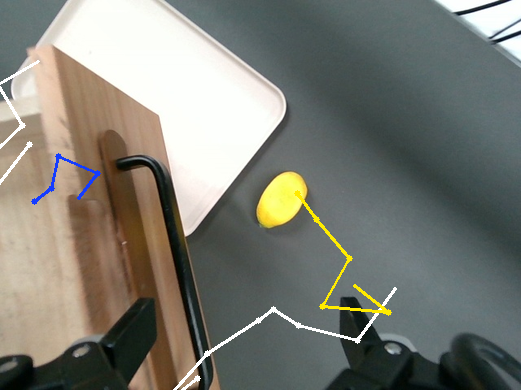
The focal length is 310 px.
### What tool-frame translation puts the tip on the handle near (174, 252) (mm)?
Along the gripper's own axes, the handle near (174, 252) is offset from the fingertips by 47 millimeters left, 11 millimeters up and 44 millimeters forward.

